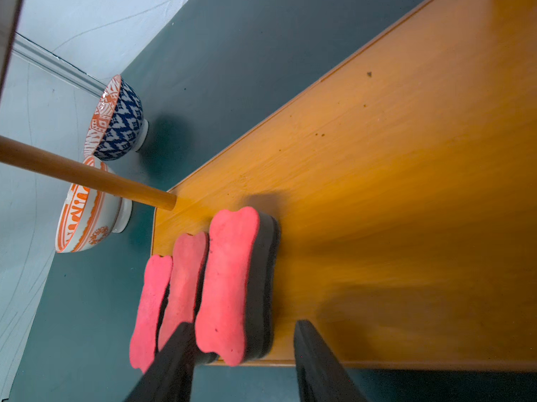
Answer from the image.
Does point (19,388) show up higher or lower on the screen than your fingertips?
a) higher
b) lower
b
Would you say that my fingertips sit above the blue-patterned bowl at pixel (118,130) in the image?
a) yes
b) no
b
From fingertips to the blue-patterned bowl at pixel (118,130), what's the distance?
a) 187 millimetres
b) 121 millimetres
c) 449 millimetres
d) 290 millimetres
d
